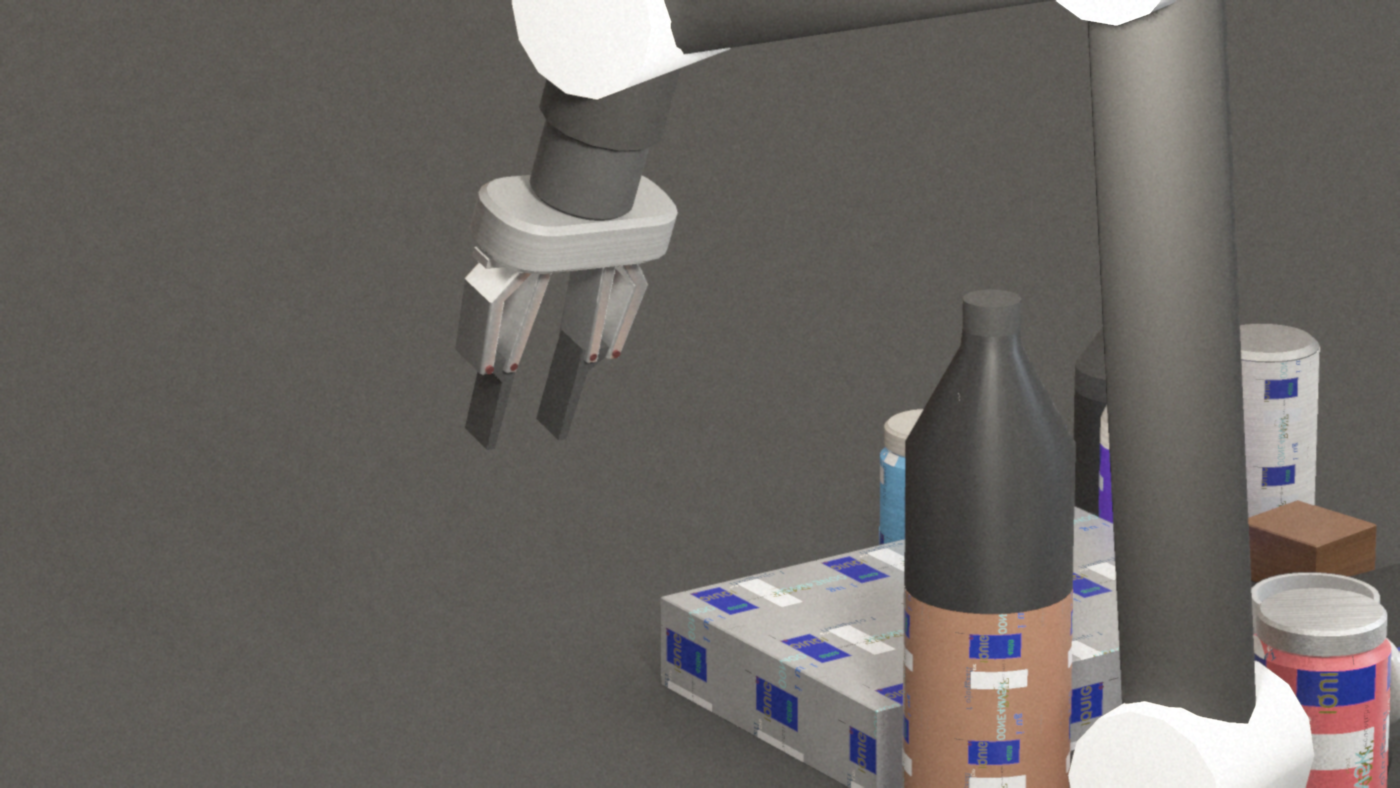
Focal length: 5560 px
Determine the distance from the box at (1309, 542) to the jar at (1333, 678). [m] Round it. Tell me briefly.
About 0.5 meters.
Q: distance between the bottle at (988, 568) and the point at (1085, 502) (m)? Round it. Tell me briefly.
Just about 0.6 meters.
Tell me the distance from the viewpoint to the jar at (1333, 678). [m] Round it. Tell me briefly.
Approximately 2.9 meters.
distance camera the point at (599, 176)
[m] Round it. Tell me briefly.
Looks like 2.8 meters.
Which one's further back, the box at (1309, 542) or the point at (1125, 268)? Tell me briefly.
The box at (1309, 542) is more distant.
how far away is the point at (1125, 268) from the point at (430, 134)
[m] Round it. Tell me briefly.
Best guess: 1.7 meters.
Which has the larger distance to the camera, the point at (1230, 57) or the bottle at (988, 568)? Tell me briefly.
the point at (1230, 57)
